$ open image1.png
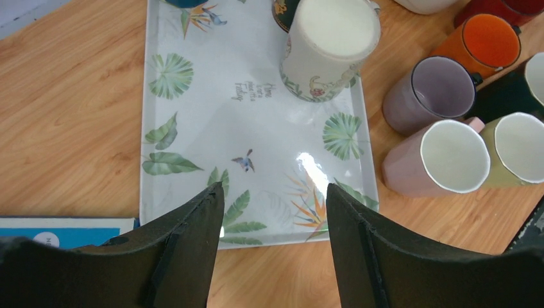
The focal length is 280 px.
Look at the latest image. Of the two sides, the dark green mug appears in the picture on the right.
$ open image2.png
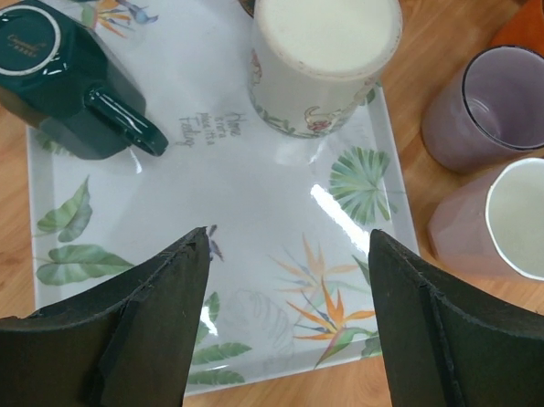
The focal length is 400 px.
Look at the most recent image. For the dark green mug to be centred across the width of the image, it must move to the right.
